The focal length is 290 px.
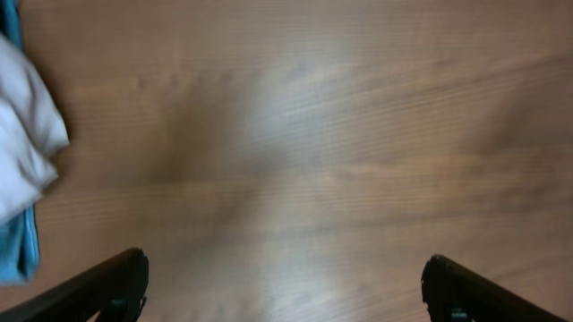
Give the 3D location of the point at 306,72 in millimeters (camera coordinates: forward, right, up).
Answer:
(340, 22, 105)

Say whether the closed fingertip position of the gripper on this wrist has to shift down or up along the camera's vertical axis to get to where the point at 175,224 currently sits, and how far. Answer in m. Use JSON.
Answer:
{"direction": "down", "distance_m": 0.041}

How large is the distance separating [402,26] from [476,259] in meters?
0.33

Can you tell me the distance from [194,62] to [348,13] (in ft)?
0.61

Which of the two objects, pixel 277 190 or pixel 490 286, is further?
pixel 277 190

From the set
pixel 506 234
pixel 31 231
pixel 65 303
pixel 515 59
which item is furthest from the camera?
pixel 506 234

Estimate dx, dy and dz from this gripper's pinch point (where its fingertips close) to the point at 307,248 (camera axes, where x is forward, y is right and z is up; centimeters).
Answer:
(27.3, 2.6, -7.6)

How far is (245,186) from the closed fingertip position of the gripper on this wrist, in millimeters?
257

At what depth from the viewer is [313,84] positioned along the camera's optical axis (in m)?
0.34

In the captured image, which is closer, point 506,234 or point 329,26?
point 329,26

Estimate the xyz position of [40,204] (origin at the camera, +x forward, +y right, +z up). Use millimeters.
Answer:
(320, -274, -47)

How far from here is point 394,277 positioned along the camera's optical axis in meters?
0.39

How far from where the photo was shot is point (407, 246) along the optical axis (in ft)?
1.27

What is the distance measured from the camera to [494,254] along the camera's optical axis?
0.41 m

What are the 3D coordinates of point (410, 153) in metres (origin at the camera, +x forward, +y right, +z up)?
(0.370, 0.157, 0.011)

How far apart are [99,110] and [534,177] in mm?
561

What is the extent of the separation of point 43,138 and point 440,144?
1.444 feet

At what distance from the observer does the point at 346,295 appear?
384 mm

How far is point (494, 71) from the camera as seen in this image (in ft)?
1.22

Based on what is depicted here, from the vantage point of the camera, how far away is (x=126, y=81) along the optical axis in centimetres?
31.6

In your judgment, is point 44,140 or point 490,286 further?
point 44,140

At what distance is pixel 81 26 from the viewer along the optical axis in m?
0.30

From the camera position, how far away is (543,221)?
410 mm

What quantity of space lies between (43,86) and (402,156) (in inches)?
15.52

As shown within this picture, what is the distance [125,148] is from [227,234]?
15.3 centimetres

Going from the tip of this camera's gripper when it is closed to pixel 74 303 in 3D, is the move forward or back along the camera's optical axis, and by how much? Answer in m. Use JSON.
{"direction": "back", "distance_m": 0.032}

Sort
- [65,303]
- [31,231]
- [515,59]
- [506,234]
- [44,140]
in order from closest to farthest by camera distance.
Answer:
[65,303] → [44,140] → [31,231] → [515,59] → [506,234]
